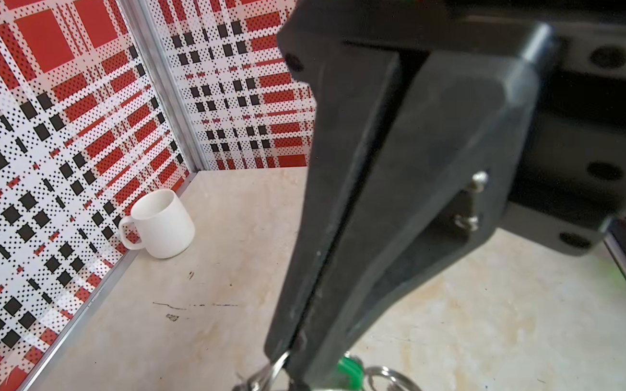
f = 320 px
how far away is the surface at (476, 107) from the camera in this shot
2.8 in
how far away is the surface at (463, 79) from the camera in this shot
2.8 in
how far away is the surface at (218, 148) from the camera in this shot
32.0 in
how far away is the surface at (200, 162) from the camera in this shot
32.7 in
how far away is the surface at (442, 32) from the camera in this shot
3.1 in
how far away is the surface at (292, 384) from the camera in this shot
3.5 in
